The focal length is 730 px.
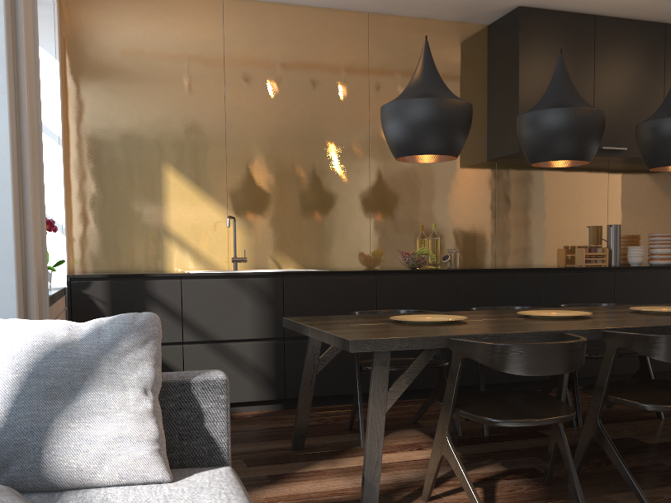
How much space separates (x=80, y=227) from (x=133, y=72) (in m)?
1.11

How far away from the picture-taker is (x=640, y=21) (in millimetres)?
5711

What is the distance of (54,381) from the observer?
1.72 meters

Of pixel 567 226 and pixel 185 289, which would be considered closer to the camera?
pixel 185 289

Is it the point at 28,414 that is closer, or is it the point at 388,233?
the point at 28,414

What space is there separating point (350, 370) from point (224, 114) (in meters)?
2.01

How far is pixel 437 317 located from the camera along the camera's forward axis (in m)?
3.41

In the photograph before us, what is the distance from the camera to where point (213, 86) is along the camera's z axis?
523cm

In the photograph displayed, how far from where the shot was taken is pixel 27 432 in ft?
5.43

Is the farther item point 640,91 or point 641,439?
point 640,91

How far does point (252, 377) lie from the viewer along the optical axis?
4.57 m

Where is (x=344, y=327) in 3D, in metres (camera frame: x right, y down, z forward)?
(0.04, 0.32, 3.05)

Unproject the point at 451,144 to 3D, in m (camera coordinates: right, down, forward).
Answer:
(0.50, -0.46, 3.17)

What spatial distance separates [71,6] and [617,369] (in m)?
4.59

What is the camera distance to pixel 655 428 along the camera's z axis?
3.97 m

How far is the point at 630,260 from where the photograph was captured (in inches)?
237

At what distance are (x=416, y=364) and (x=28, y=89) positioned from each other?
1628 mm

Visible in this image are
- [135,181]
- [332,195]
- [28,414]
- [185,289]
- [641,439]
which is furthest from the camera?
[332,195]

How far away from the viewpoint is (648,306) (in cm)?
412

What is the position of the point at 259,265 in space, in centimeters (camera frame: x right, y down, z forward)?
(-55, 11, 530)

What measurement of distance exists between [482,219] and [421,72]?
2744 mm

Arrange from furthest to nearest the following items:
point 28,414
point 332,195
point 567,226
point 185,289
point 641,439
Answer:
point 567,226, point 332,195, point 185,289, point 641,439, point 28,414

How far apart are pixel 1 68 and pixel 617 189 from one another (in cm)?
523
